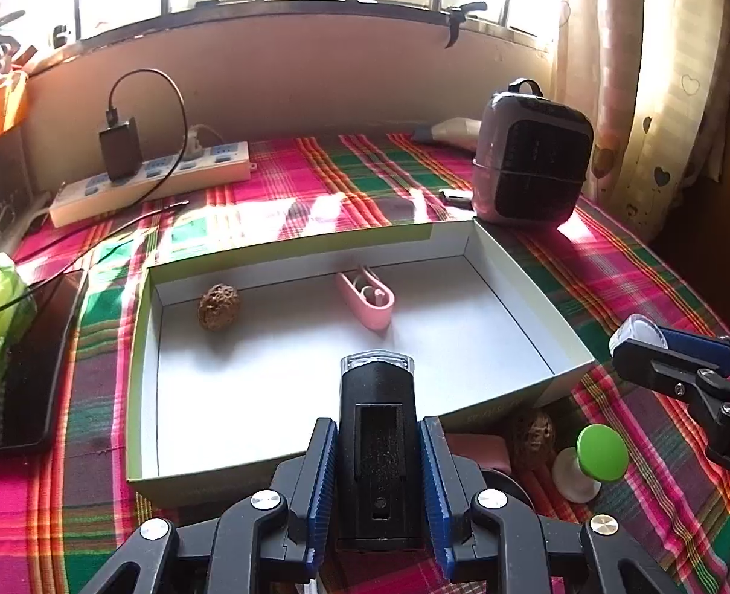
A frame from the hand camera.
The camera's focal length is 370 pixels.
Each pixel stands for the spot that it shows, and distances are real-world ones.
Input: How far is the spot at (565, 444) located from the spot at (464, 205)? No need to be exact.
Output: Close to 265 millimeters.
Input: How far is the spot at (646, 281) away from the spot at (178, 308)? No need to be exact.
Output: Looks like 438 millimeters.
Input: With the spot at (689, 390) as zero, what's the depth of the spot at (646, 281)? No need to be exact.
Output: It's 216 millimeters farther away.
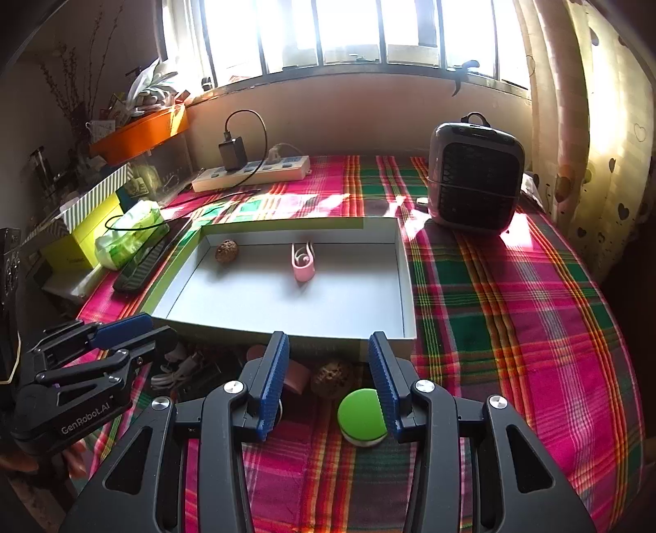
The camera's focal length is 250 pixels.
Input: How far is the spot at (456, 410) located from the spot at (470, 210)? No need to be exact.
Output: Close to 261 millimeters.
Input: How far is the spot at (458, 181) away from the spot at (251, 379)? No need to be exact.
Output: Looks like 276 millimeters.
